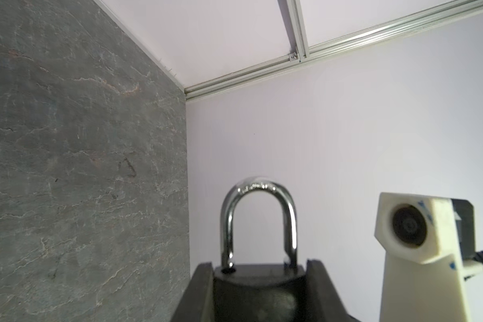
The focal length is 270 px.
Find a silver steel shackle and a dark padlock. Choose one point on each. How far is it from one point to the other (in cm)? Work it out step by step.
Silver steel shackle: pixel (255, 184), depth ≈ 9.2 cm
Dark padlock: pixel (258, 291), depth ≈ 8.1 cm
Offset in the image plane ≈ 2.8 cm
Depth offset = 9.2 - 8.1 = 1.1 cm
Straight-line distance = √(offset in the image plane² + depth offset²) = √(2.8² + 1.1²) = 3.0 cm
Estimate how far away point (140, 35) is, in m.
0.674
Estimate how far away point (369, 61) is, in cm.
78.1
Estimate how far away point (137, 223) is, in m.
0.510
